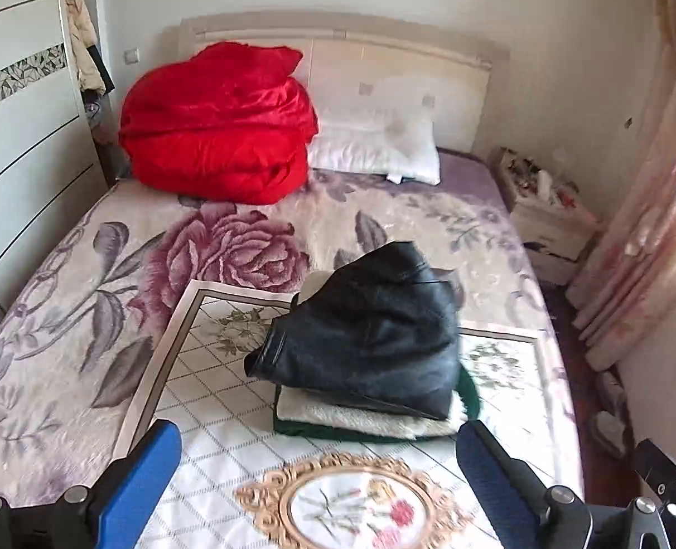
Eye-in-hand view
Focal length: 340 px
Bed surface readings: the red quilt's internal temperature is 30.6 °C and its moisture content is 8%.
Which one is deeper in the image, the white quilted cloth near (223, 545) or the white pillow near (375, 149)? -> Probably the white pillow.
closer one? the point at (419, 99) / the point at (110, 239) -> The point at (110, 239), by the look of it.
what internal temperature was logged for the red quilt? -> 30.6 °C
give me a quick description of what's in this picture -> A bedroom with a floral-covered bed holding a red quilt, a white pillow and a folded black garment on a patterned cloth, with gripper fingers at the bottom edge.
Out of the point at (149, 389) and the black leather jacket near (369, 335), which is closer in? -> Going with the black leather jacket near (369, 335).
How much greater is the camera distance to the bundled red quilt near (218, 123) than to the bed near (34, 335) (cm)? -> Depth difference is 25.8 centimeters.
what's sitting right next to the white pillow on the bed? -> A bundled-up red quilt is next to the white pillow.
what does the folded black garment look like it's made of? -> It looks like leather or a leather-like material.
